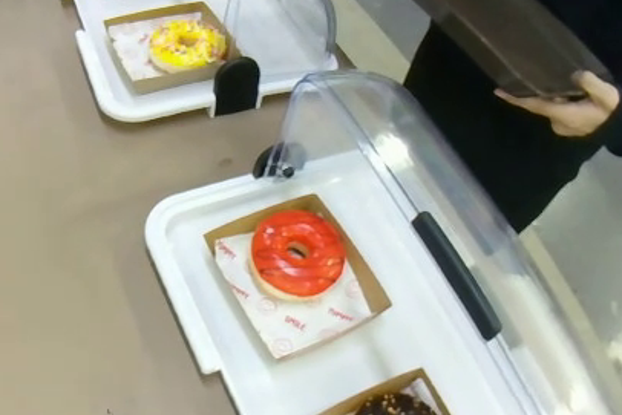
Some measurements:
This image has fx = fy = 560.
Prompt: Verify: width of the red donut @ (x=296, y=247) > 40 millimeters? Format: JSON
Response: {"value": true}

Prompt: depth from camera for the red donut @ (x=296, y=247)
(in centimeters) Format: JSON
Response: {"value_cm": 52.1}

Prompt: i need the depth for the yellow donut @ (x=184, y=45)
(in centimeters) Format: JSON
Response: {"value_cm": 64.0}

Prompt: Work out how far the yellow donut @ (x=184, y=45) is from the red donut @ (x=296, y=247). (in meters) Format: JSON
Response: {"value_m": 0.314}

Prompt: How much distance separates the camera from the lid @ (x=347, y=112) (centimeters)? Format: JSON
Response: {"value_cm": 40.9}

